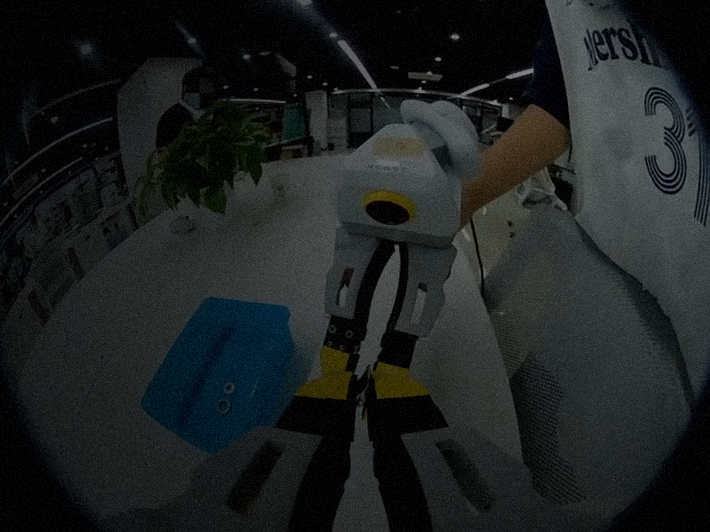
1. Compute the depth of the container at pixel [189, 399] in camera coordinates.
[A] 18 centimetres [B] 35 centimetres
[A]
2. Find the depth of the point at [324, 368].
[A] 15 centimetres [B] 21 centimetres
[A]
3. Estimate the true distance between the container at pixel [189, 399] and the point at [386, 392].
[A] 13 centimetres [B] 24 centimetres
[B]
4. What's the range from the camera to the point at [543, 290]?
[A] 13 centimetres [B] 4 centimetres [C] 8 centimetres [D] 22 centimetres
[D]
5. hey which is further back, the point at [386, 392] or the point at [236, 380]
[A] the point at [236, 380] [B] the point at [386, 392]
[A]
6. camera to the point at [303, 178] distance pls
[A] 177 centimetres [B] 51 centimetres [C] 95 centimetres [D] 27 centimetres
[C]
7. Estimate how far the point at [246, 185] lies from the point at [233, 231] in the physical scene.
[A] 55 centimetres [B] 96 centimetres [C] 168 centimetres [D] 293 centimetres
[A]
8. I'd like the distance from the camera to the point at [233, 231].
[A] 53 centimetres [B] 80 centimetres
[A]
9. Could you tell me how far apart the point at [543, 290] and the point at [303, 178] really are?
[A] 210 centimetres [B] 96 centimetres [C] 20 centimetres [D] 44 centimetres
[B]
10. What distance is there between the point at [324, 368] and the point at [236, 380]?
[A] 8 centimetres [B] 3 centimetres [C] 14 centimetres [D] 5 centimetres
[C]
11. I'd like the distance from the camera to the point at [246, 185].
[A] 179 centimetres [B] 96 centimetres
[B]
